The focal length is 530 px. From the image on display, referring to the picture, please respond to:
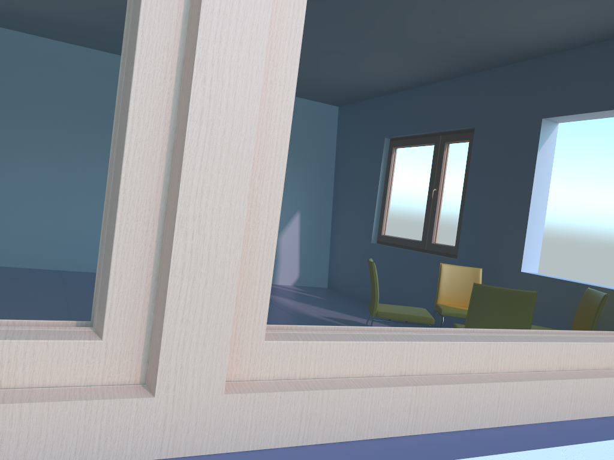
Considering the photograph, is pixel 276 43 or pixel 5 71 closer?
pixel 276 43

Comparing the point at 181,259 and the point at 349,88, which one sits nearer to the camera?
the point at 181,259

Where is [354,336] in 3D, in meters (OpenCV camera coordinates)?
(0.06, 0.13, 0.65)

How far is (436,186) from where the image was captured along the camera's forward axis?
5.50 meters

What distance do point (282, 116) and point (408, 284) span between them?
5.27 metres

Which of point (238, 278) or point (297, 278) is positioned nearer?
point (238, 278)

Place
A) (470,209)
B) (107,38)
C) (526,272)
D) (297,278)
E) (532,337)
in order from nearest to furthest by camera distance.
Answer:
(532,337)
(526,272)
(470,209)
(107,38)
(297,278)

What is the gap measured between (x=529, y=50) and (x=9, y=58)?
5.11m

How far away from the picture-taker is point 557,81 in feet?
13.9

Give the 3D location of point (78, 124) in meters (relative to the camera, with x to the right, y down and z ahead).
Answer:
(-2.52, -1.17, 5.88)

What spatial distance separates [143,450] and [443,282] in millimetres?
4059

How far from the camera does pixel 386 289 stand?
19.7ft

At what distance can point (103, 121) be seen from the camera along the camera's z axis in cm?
599

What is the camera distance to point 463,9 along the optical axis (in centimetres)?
367

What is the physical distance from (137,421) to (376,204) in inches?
234

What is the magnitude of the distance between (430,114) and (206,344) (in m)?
5.44

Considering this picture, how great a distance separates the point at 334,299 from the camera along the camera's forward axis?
6254 millimetres

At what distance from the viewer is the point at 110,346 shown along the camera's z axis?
0.51m

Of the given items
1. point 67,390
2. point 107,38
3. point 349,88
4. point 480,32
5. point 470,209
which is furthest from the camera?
point 349,88

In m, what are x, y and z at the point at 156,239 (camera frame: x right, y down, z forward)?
(-0.15, 0.01, 0.53)

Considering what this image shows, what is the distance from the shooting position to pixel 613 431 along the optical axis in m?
0.77

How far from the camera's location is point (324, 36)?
459 centimetres

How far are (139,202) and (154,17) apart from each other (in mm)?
178
